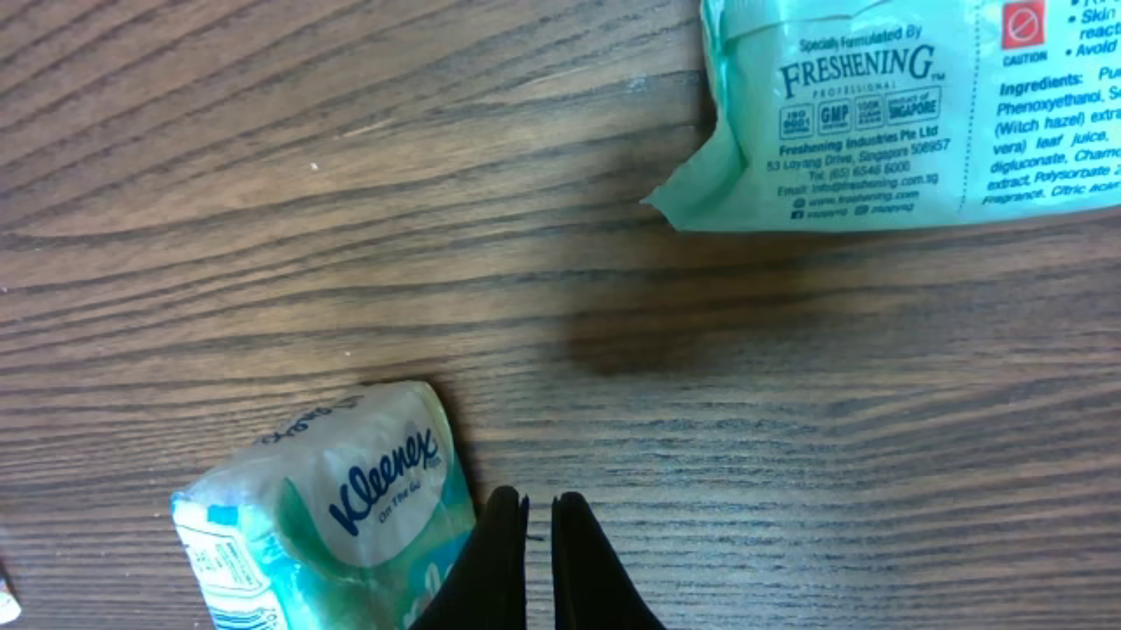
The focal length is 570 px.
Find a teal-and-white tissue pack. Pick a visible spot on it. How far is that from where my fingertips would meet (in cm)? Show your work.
Where the fingertips would meet: at (554, 520), depth ~ 9.5 cm
Teal-and-white tissue pack: at (324, 525), depth ~ 9.1 cm
Ahead = object depth - fingertip depth = 9.1 - 9.5 = -0.4 cm
Right of the fingertips ~ -3.7 cm
Down from the fingertips ~ 0.0 cm
Distance = sqrt(ahead**2 + right**2 + down**2) = sqrt((-0.4)**2 + (-3.7)**2 + 0.0**2) = 3.7 cm
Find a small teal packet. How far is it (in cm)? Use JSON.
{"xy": [920, 112], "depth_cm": 7.6}
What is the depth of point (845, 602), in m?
0.12
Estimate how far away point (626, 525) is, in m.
0.13
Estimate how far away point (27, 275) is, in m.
0.15
